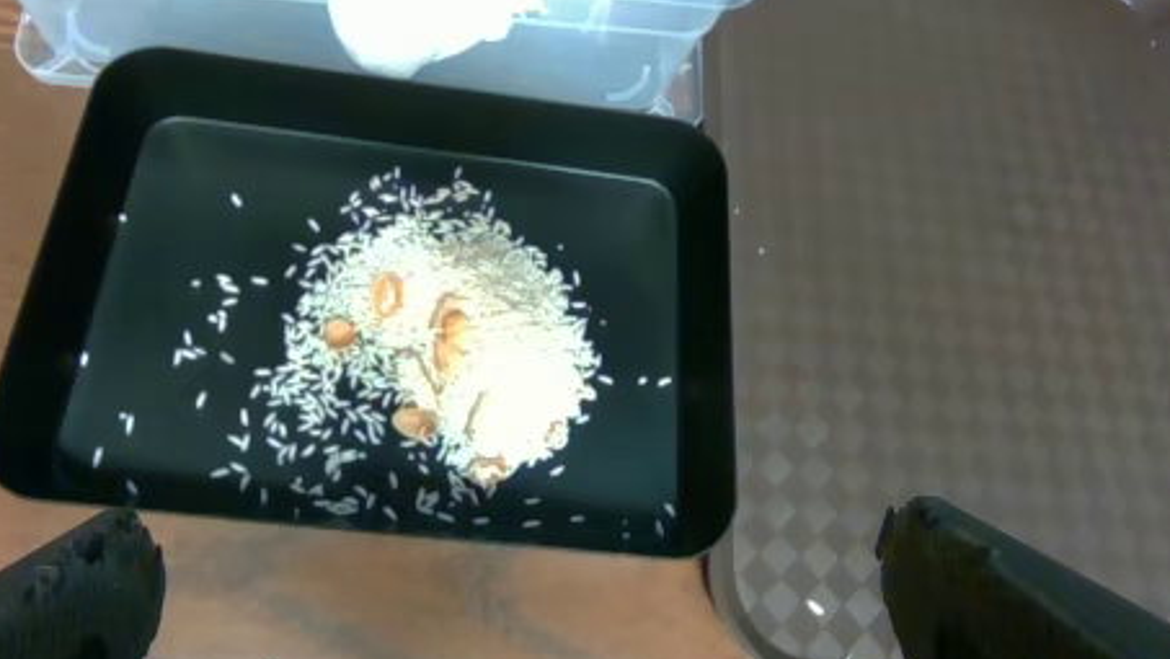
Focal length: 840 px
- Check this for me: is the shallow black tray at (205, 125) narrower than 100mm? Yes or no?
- No.
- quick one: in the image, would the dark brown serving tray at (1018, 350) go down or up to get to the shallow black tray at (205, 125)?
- Up.
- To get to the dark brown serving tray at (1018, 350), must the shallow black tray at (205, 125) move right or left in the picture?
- Right.
